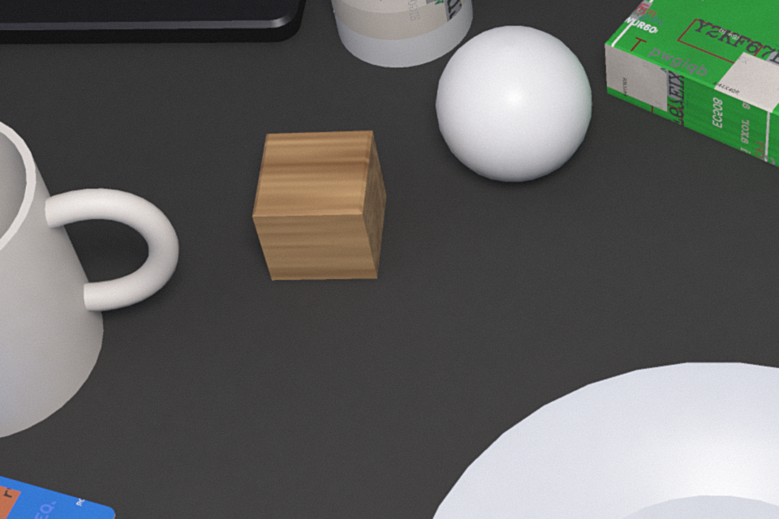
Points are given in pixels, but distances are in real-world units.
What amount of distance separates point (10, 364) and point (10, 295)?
2.9 centimetres

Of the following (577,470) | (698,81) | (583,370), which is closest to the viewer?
(577,470)

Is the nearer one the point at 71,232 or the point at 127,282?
the point at 127,282

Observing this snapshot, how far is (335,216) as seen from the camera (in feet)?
1.864

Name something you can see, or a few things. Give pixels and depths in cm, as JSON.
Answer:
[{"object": "mug", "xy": [57, 284], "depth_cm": 55.3}, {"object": "ball", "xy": [514, 104], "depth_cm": 57.3}]

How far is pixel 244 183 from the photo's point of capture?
63.1cm

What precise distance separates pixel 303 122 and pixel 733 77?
0.533 feet

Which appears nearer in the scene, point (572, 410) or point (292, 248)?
point (572, 410)

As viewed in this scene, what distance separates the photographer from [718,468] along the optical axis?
1.711 ft

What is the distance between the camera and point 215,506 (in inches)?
21.49

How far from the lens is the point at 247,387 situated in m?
0.573

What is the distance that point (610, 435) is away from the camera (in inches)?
20.75

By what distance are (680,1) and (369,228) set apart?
5.79 inches

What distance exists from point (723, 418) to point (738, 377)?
14 millimetres

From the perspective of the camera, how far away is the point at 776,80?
23.24 inches

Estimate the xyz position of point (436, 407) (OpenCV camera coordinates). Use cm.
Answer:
(1.5, 4.9, 55.8)

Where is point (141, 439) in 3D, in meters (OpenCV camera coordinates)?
(-0.083, 0.060, 0.566)

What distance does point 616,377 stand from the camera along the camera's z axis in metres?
0.534
